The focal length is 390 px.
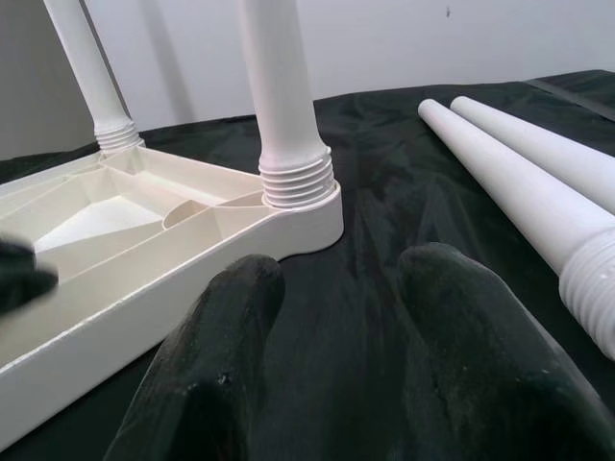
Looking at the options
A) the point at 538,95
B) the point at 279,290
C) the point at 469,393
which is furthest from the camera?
the point at 538,95

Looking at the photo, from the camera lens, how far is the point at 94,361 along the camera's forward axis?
170mm

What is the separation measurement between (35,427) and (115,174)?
283 mm

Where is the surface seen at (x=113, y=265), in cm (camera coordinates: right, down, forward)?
(-10.5, 2.3, 21.2)

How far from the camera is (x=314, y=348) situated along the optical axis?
0.17 m

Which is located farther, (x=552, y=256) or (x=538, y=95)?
(x=538, y=95)

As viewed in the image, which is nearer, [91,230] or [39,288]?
[39,288]

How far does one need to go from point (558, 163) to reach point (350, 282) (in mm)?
156

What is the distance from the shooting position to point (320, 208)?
22.6 centimetres

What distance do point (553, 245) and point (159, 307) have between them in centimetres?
18.2

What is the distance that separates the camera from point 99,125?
1.484 feet

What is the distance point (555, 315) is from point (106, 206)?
372mm

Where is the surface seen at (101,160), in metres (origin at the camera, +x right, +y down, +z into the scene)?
(-0.229, -0.070, 0.432)

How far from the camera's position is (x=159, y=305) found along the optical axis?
186mm

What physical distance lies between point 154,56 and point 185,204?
1.380 feet

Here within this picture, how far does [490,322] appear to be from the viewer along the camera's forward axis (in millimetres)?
64

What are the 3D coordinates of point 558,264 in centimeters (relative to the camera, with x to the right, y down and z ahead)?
(10.7, 1.7, 16.4)

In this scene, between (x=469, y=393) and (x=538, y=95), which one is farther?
(x=538, y=95)

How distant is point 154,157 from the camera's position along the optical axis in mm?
393

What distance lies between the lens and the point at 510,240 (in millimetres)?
213

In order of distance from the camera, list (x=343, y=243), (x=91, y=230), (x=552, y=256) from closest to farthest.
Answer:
(x=552, y=256), (x=343, y=243), (x=91, y=230)

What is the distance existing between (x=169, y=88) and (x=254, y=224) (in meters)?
0.48

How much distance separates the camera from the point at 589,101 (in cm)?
41.3
